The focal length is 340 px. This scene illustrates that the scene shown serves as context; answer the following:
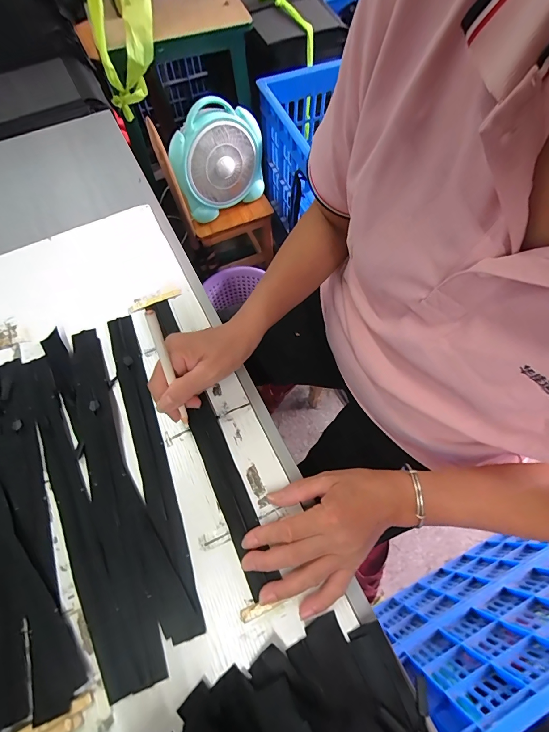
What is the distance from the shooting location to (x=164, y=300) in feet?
1.474

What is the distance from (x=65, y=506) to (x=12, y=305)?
0.354m

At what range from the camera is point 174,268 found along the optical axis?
62.3 centimetres

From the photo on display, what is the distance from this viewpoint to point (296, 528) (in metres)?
0.314

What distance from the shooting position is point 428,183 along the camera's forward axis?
226mm

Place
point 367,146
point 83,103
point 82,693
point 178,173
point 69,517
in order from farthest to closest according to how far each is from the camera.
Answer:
1. point 178,173
2. point 83,103
3. point 69,517
4. point 82,693
5. point 367,146

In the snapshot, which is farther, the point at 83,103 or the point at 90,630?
the point at 83,103

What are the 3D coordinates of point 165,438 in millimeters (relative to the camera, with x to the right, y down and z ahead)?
(-121, 80, 377)

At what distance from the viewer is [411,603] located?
2.757 feet

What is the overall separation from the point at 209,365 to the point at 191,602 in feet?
0.719

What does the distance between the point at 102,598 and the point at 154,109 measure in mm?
1692

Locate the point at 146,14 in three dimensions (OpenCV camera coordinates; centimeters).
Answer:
(-25.7, -70.7, 68.6)

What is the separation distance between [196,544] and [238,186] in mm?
901

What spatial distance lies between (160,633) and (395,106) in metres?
0.448

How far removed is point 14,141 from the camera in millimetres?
609

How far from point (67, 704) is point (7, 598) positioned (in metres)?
0.104

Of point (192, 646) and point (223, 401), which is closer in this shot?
point (192, 646)

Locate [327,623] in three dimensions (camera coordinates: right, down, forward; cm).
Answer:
(4.8, 23.1, 30.7)

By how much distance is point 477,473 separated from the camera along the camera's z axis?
1.145 ft

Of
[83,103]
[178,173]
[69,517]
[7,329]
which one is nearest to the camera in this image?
[69,517]

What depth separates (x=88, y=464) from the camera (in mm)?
358

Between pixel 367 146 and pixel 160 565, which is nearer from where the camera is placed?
pixel 367 146

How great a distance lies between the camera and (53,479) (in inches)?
14.15
